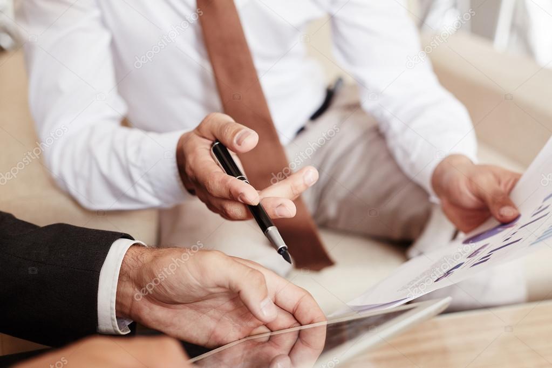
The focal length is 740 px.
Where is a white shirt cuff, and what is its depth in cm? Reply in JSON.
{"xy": [111, 290], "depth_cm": 64.8}
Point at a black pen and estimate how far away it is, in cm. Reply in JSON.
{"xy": [254, 210], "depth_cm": 65.3}
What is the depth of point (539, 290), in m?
0.916
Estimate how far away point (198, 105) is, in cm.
97.0
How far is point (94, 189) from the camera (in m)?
0.881
